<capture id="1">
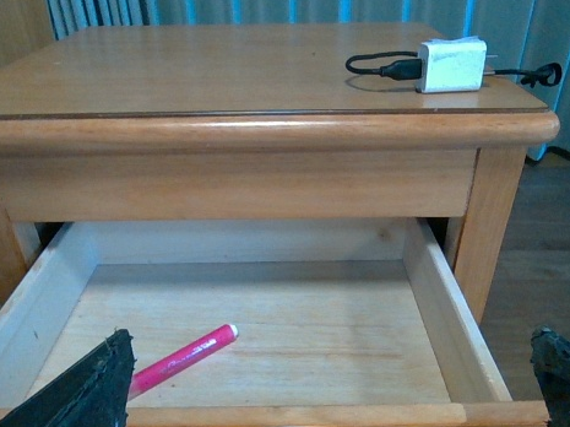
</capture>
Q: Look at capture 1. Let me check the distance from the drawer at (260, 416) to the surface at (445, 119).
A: Approx. 24.2 centimetres
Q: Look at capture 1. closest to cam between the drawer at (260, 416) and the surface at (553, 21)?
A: The drawer at (260, 416)
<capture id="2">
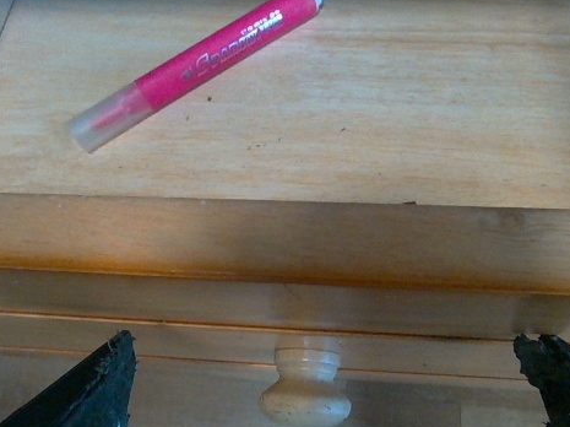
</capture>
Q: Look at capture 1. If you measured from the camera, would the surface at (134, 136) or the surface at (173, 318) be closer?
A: The surface at (134, 136)
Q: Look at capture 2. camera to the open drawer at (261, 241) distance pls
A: Approx. 8.0 centimetres
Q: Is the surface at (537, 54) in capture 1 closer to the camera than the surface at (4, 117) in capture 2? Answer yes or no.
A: No
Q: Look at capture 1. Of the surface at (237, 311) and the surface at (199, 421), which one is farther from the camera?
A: The surface at (237, 311)
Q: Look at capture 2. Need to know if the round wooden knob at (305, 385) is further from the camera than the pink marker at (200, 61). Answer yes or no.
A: No
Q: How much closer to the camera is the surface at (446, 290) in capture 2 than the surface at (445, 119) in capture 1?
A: 27.9 centimetres
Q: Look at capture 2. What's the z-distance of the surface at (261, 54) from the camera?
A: Approx. 23.3 centimetres
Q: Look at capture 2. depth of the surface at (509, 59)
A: Approx. 22.4 centimetres
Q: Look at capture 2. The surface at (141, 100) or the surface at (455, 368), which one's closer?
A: The surface at (455, 368)
